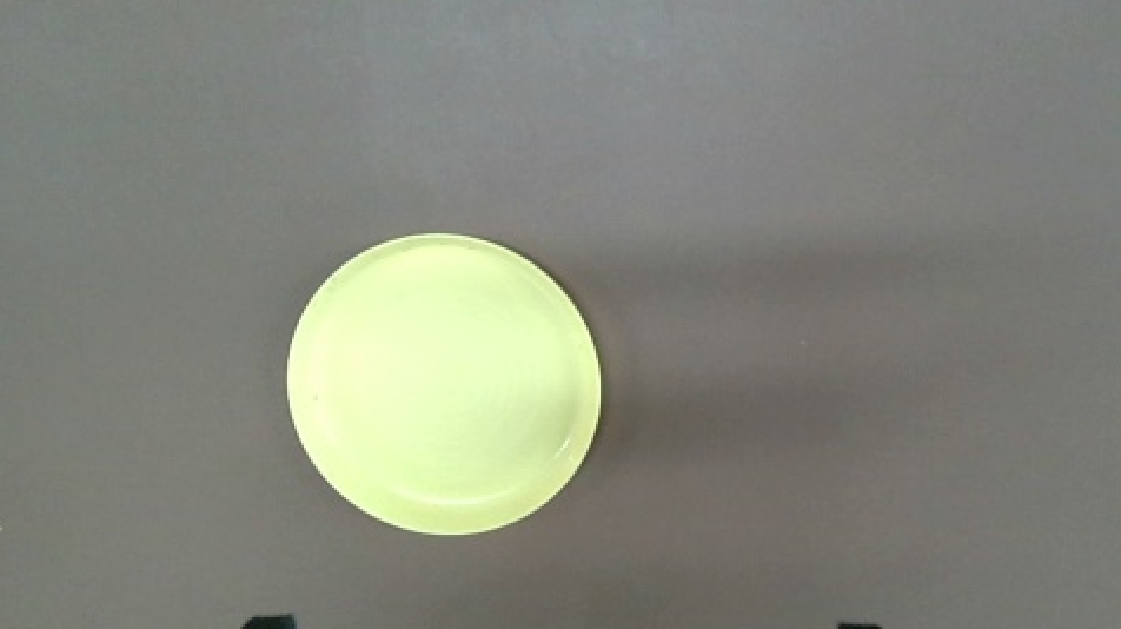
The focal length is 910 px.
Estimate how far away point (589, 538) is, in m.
0.57
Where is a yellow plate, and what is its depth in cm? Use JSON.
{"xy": [443, 359], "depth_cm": 55.0}
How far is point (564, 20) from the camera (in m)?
0.52
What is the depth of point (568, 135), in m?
0.53
